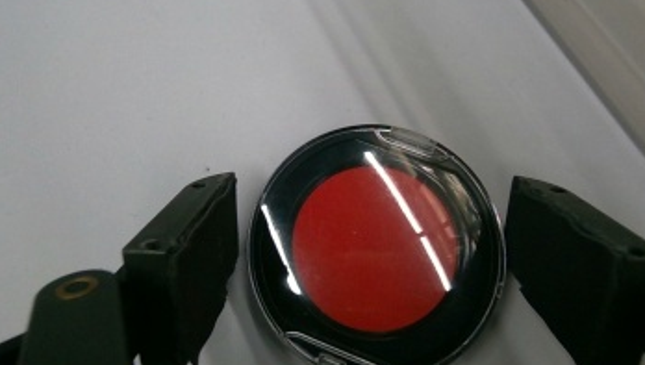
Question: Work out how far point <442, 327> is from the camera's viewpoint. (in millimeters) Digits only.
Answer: 92

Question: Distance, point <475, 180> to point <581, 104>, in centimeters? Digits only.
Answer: 4.7

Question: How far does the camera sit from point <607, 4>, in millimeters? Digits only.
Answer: 128

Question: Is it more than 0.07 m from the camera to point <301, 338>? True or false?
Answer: true

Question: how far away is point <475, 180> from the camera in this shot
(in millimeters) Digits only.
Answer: 102

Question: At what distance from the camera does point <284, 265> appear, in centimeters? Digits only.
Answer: 9.7

